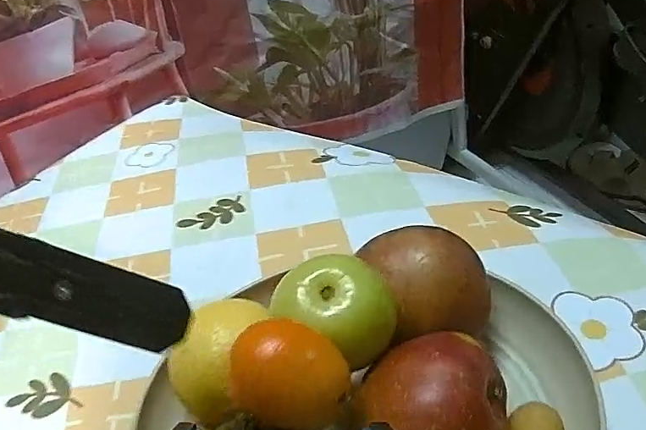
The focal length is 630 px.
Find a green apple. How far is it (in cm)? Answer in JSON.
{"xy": [334, 294], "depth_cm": 22.5}
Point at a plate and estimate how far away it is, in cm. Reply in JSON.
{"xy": [542, 363], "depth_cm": 25.9}
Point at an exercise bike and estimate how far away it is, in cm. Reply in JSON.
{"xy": [575, 53], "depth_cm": 91.8}
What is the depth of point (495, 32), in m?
1.06
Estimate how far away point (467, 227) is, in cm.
36.7
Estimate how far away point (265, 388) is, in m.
0.20
